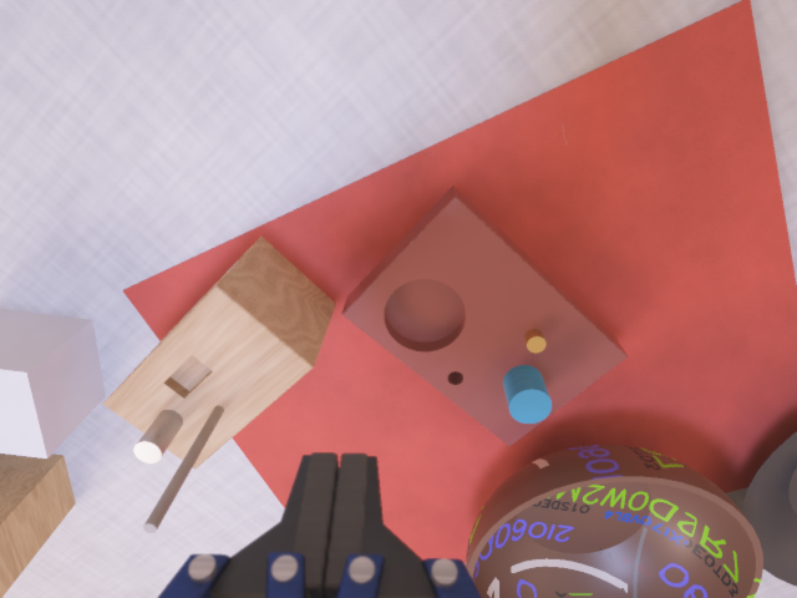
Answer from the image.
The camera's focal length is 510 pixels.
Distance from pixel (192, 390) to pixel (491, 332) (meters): 0.13
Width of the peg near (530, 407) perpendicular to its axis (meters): 0.02
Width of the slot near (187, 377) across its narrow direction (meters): 0.01
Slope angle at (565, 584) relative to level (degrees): 42
